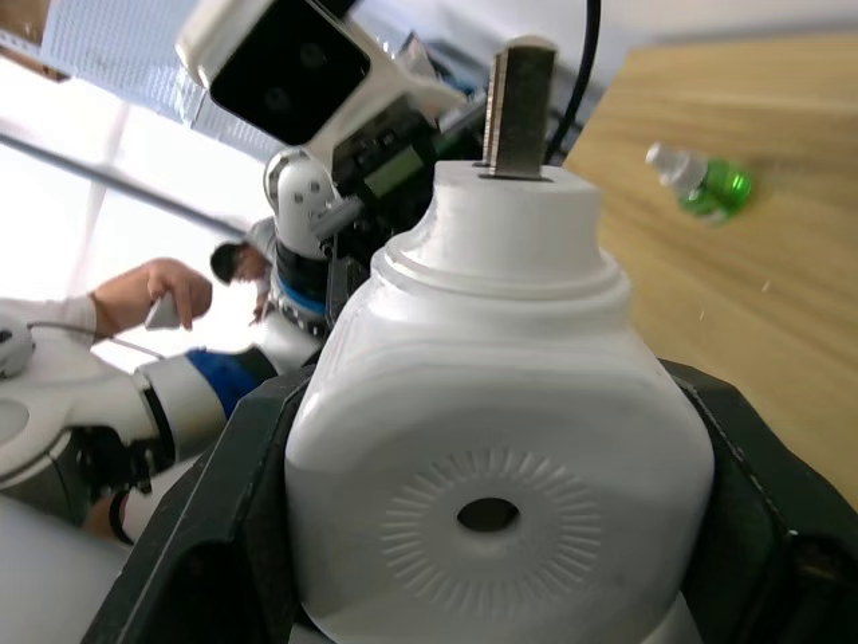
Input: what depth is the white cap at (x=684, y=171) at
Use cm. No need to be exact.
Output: Depth: 39cm.
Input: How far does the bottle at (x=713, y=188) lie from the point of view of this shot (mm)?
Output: The depth is 397mm.
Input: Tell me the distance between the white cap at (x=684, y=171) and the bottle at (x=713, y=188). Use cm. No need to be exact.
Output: It comes to 3cm.
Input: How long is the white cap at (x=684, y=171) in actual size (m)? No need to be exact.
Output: It measures roughly 0.05m.
